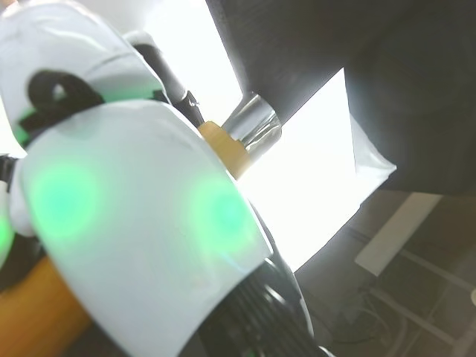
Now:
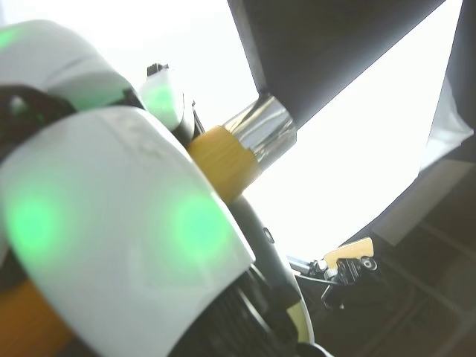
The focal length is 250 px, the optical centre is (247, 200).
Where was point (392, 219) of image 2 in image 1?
[374, 250]
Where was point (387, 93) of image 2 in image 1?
[299, 142]
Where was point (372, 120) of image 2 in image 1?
[291, 164]
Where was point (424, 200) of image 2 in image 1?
[403, 230]
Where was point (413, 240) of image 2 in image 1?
[399, 270]
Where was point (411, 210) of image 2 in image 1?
[392, 240]
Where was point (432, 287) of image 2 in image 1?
[423, 318]
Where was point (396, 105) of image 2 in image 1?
[311, 151]
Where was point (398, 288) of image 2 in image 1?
[390, 321]
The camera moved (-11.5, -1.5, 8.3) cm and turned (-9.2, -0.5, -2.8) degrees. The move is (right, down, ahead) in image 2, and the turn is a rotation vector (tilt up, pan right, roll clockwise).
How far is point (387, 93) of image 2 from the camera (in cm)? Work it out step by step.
In image 1: (299, 142)
Lens distortion: too large to triangulate
Depth: about 40.4 cm
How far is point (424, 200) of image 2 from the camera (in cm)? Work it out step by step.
In image 1: (403, 230)
Lens distortion: too large to triangulate
Depth: about 192.3 cm
